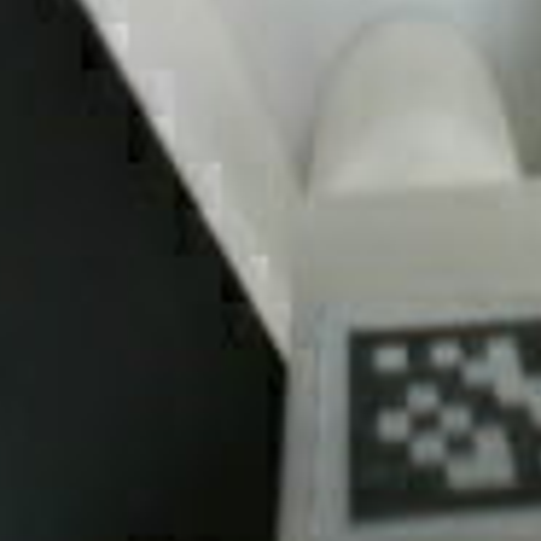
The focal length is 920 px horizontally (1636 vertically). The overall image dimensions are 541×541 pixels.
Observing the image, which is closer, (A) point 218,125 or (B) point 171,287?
(A) point 218,125

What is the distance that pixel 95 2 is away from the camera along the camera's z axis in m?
0.119

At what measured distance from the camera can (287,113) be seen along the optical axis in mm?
145

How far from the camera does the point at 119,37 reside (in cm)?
11.9

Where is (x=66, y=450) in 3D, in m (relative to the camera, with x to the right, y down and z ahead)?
(-0.034, 0.017, 0.164)

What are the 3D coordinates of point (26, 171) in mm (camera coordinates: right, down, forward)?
(-38, -9, 152)

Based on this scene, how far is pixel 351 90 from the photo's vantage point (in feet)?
0.434

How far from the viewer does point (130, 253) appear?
154 millimetres

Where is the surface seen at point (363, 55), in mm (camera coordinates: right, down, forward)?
(14, -18, 137)

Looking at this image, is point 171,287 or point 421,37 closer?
point 421,37

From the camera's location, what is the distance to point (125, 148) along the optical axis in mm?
150

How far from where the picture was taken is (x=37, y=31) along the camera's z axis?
0.481 ft

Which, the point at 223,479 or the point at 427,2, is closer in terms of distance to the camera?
the point at 427,2

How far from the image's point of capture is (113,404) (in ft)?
0.529

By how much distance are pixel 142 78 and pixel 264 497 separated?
58 millimetres

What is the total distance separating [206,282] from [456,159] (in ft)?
0.171

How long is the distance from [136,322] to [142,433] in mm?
12

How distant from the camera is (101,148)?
0.493 ft

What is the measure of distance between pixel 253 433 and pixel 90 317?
0.094ft

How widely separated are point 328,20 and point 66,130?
42mm

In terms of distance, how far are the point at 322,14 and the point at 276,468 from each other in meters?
0.046
